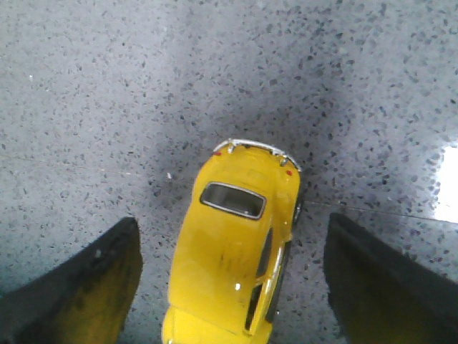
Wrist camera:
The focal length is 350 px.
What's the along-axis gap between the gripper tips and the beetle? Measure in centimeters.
0.9 cm
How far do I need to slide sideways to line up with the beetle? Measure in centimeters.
right by 0.2 cm
